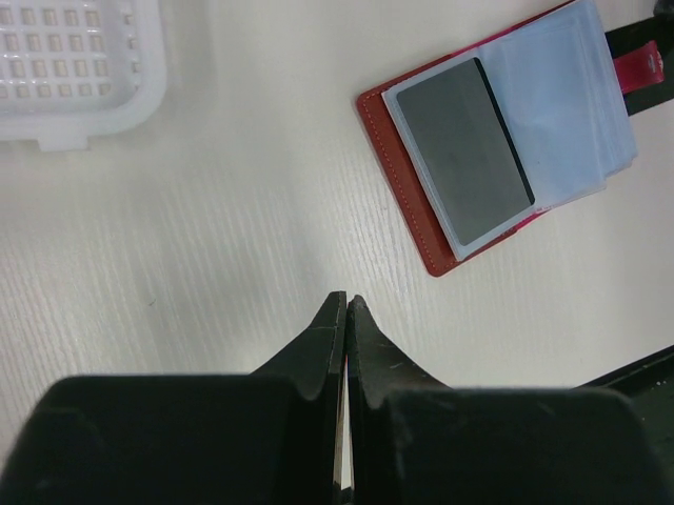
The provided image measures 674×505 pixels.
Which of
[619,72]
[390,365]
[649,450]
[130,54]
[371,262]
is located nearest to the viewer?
[649,450]

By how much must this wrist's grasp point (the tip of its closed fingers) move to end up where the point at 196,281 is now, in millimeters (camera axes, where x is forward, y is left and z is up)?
(39, 68, 6)

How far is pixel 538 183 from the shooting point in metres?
0.23

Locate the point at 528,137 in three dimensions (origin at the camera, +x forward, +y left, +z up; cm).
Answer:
(22.5, -10.2, 6.4)

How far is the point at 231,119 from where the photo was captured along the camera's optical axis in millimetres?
187

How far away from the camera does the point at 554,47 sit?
0.23 meters

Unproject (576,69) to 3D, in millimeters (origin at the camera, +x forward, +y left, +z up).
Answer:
(233, -134, 105)

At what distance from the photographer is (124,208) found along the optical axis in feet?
0.58

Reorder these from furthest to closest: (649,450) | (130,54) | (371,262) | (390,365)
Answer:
1. (371,262)
2. (130,54)
3. (390,365)
4. (649,450)

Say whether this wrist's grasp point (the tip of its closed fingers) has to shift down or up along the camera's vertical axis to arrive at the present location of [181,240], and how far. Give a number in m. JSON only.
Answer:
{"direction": "up", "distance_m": 0.025}

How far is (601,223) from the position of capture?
25.9cm

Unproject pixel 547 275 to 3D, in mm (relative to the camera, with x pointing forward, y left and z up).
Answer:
(249, -125, -13)

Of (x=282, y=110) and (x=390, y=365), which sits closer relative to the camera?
(x=390, y=365)

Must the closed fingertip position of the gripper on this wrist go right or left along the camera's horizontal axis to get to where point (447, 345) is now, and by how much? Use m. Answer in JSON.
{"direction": "right", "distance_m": 0.058}

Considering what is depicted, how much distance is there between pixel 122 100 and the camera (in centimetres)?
17.2

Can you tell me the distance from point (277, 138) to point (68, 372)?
0.14 meters

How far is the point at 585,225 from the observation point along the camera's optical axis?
0.26 metres

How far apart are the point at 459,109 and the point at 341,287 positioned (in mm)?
110

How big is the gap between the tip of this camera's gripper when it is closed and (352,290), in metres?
0.06

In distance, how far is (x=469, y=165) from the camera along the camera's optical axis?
21.5 centimetres

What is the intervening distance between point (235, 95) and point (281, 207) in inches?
2.16

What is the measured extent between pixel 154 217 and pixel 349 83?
112 millimetres

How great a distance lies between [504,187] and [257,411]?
0.22m

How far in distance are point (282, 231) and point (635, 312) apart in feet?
0.80

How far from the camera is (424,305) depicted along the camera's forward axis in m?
0.23

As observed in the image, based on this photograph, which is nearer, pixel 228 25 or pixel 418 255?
pixel 228 25

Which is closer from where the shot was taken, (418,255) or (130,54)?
(130,54)
